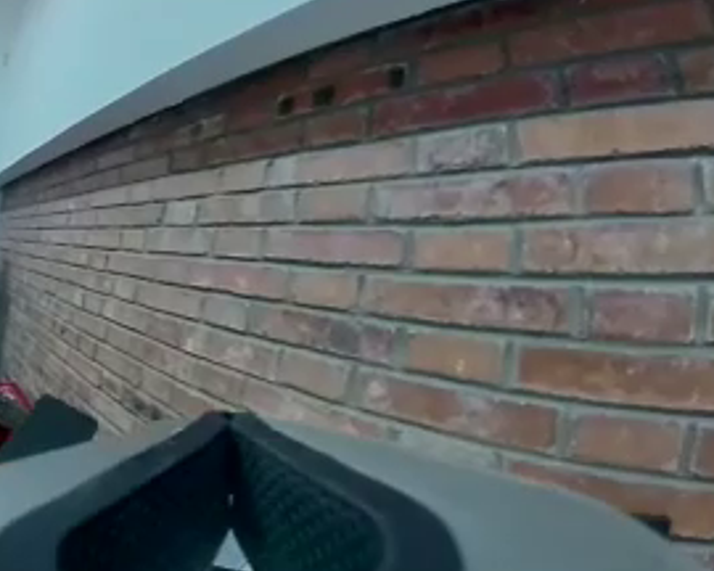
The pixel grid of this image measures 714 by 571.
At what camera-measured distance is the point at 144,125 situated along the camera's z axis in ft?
2.78

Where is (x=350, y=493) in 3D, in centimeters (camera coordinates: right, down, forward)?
(0.0, 4.2, 8.0)

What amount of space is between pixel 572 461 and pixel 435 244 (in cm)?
26.8

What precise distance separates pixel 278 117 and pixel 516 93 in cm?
36.9

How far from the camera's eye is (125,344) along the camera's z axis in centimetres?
79.5

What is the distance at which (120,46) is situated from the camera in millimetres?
688

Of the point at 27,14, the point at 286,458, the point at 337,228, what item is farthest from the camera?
the point at 27,14

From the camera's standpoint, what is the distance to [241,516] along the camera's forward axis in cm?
10.3

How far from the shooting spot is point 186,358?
2.245 ft

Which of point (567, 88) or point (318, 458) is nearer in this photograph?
point (318, 458)

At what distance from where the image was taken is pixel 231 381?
621mm

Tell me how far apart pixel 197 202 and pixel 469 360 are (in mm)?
553

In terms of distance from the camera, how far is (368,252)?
1.716ft

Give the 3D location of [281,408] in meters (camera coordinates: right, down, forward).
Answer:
(-0.102, 0.179, 0.568)

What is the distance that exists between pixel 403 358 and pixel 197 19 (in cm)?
61.0

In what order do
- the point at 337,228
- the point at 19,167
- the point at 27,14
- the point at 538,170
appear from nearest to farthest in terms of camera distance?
the point at 538,170 → the point at 337,228 → the point at 19,167 → the point at 27,14

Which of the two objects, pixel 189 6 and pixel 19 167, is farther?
pixel 19 167

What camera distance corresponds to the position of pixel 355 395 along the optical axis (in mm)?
514

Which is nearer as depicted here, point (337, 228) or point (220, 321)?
point (337, 228)

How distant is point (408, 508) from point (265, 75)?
0.72m

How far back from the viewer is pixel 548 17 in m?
0.41

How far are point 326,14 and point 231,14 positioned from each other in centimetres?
16.1

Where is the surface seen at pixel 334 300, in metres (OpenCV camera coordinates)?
(-0.029, 0.020, 0.542)
